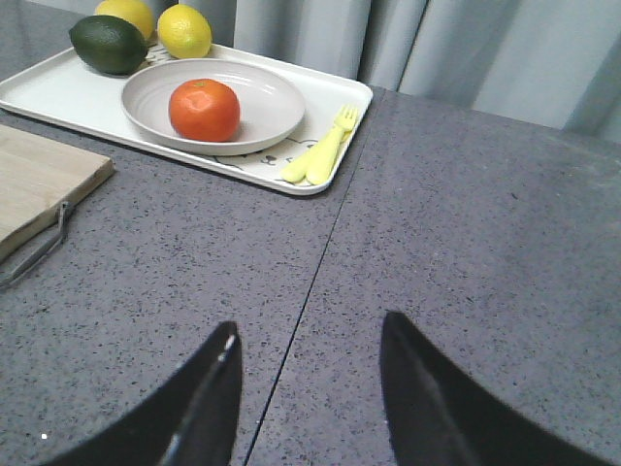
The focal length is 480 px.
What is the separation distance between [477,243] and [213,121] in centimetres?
27.4

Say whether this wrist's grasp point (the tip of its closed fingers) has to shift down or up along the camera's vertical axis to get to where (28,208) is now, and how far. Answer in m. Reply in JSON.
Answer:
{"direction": "up", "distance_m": 0.043}

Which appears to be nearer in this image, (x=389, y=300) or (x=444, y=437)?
(x=444, y=437)

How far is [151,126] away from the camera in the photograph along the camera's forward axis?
1.675 feet

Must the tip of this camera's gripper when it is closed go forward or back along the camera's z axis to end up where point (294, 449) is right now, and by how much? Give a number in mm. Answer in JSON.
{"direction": "forward", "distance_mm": 159}

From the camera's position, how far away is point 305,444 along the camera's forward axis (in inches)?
10.96

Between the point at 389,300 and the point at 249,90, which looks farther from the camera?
the point at 249,90

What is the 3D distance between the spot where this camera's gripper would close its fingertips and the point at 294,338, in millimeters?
223

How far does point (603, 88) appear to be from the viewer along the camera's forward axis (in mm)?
620

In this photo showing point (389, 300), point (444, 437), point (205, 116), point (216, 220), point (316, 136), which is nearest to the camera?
point (444, 437)

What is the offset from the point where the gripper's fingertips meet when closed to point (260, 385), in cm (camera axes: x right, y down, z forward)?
(-3.3, 7.2, 18.6)

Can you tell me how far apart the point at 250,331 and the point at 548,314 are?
23.8 centimetres

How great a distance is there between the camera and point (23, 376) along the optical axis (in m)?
0.289

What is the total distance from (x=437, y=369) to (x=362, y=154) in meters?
0.461

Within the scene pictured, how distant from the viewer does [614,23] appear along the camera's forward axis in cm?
55.9

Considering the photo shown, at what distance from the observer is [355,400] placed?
0.997 feet

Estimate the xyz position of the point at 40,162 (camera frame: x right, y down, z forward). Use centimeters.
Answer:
(-23.3, -5.2, 42.1)

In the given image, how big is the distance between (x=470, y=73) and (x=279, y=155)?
1.076 feet

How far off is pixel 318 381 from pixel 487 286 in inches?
6.87

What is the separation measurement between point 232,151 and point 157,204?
0.092 metres

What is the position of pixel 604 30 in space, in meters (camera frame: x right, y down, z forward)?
(0.350, -0.225, 0.567)

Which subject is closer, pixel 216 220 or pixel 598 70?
pixel 216 220

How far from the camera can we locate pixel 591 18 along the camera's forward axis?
567 mm

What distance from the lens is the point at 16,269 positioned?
0.341 metres

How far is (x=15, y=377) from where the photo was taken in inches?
11.33

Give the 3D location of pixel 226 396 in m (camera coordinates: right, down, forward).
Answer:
(-0.016, 0.034, 0.092)

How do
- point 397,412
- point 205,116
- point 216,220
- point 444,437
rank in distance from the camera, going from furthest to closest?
point 205,116, point 216,220, point 397,412, point 444,437
